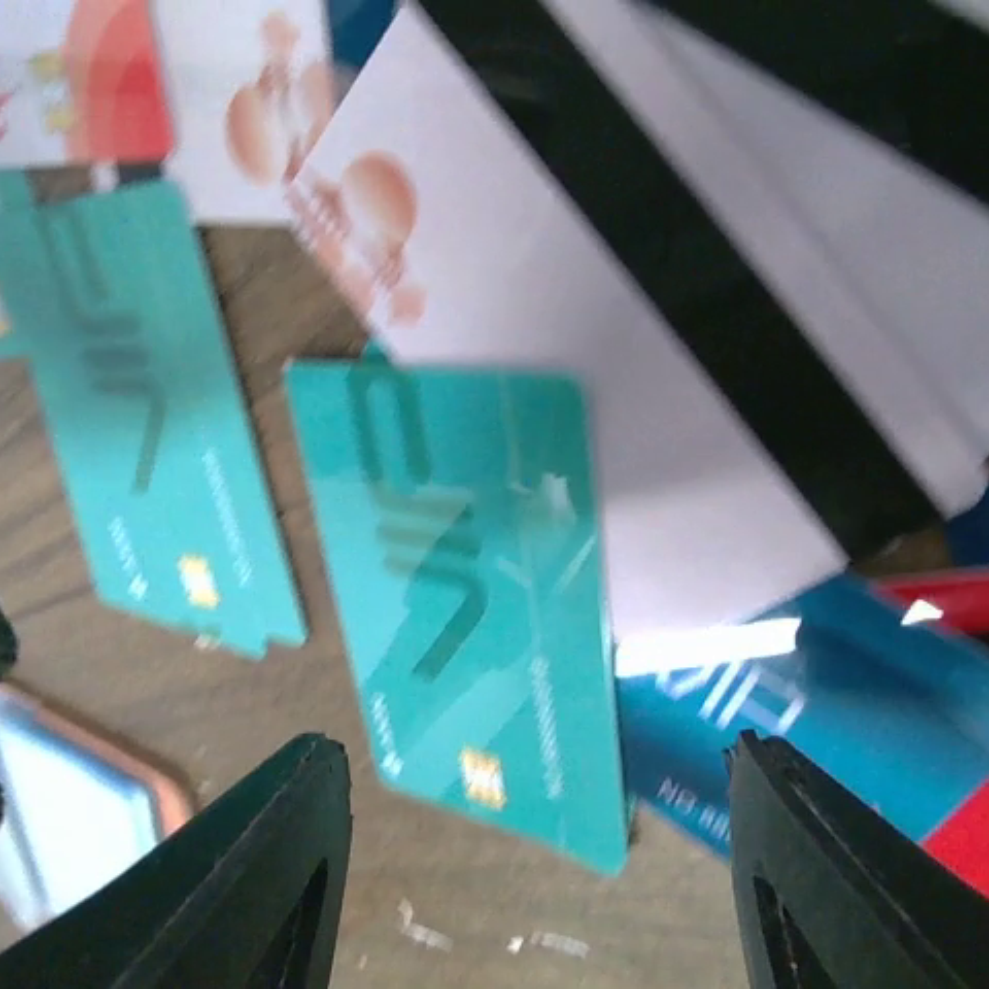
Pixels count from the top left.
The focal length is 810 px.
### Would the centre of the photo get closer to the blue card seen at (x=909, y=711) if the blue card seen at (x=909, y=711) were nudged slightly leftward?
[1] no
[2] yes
2

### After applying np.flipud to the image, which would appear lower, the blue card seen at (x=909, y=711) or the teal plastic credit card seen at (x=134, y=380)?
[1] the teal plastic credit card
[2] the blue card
1

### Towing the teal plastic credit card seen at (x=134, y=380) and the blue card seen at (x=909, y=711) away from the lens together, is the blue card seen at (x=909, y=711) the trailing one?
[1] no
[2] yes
2

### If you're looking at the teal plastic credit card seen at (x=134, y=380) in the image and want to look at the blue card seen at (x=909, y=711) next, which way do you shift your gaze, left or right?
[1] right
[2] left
1

